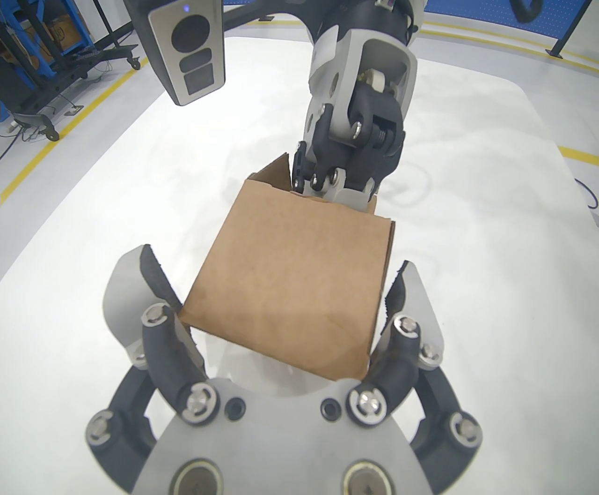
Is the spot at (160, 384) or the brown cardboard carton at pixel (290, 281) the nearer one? The spot at (160, 384)
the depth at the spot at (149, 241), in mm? Roughly 208 mm
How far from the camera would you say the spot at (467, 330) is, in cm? Roughly 17 cm
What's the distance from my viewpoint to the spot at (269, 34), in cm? Roughly 204 cm
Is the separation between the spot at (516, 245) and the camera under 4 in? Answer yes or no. No
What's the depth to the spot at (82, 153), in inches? Roughly 50 in
